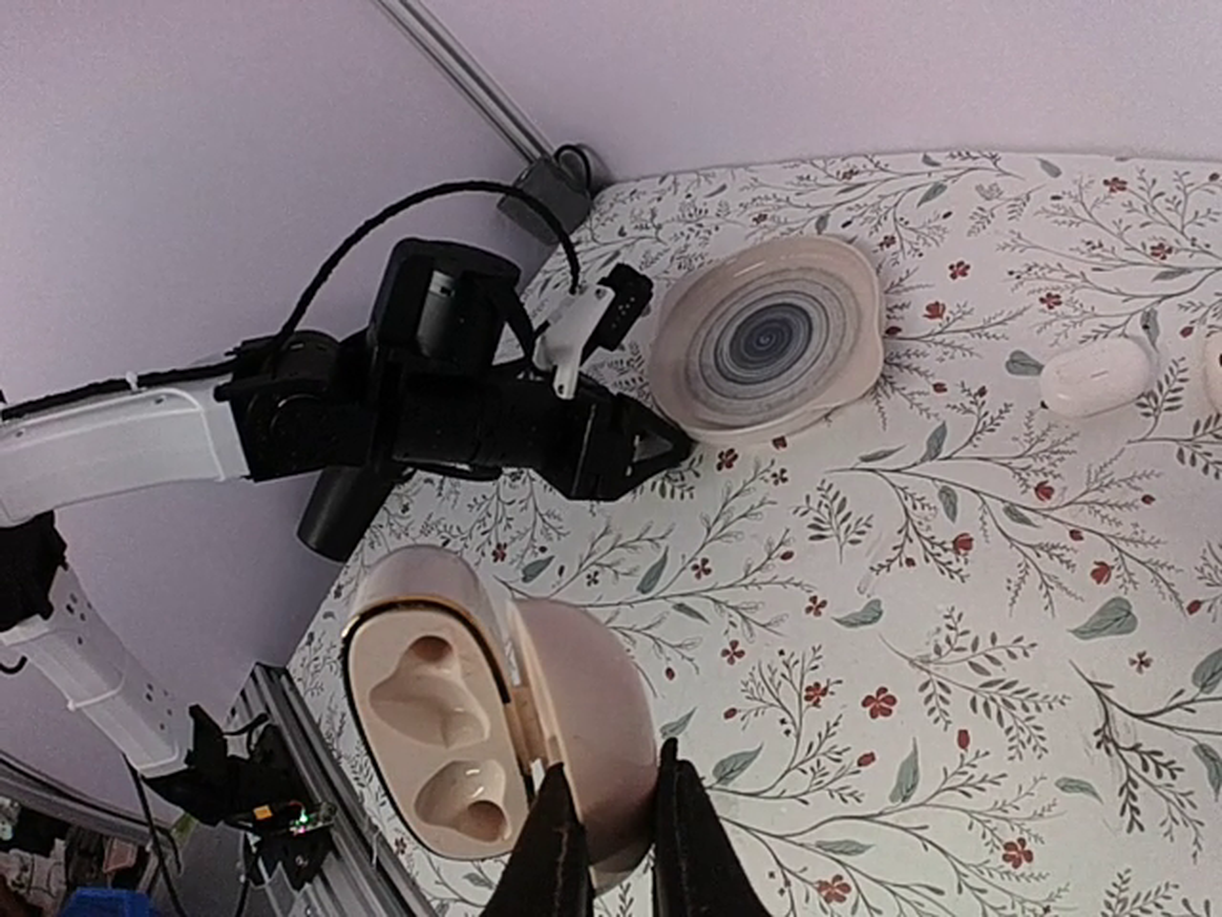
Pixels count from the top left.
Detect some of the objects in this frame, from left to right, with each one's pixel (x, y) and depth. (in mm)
1. white bowl: [770, 339], 454 mm
2. white oval soap: [1110, 373], 272 mm

